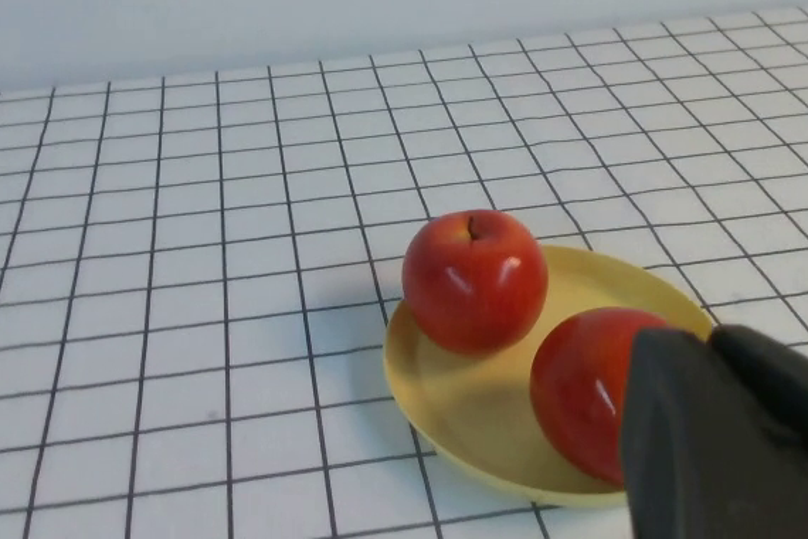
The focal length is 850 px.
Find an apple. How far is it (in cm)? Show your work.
Location: (474, 265)
Edge pixels: (403, 282), (546, 282)
Size in pixels = 546 − 403 = 143 px
Physical size ≈ 7.5 cm
Distance = focal length × physical size / size in pixels = 850 × 7.5 / 143 = 44.6 cm
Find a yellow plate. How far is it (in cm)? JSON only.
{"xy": [467, 404], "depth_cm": 44.8}
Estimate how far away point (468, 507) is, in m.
0.401
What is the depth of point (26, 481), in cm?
42.5
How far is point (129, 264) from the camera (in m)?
0.559
